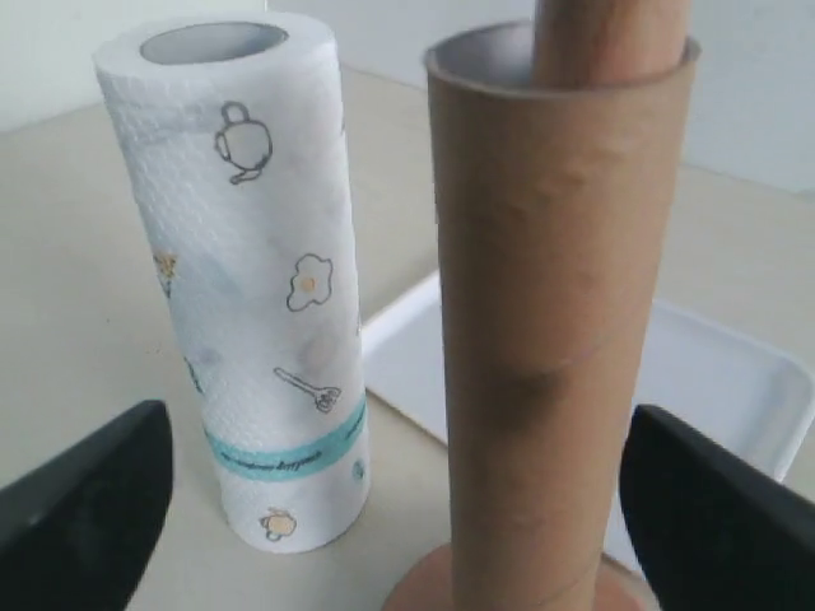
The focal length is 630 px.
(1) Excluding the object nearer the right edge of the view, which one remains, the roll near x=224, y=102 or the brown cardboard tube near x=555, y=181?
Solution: the roll
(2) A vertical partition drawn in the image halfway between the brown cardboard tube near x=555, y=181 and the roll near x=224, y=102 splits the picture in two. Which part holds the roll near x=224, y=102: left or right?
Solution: left
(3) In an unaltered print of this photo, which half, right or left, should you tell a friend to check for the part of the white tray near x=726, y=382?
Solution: right
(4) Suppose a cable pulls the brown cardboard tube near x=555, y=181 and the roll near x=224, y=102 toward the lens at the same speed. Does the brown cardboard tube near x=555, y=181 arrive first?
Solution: yes
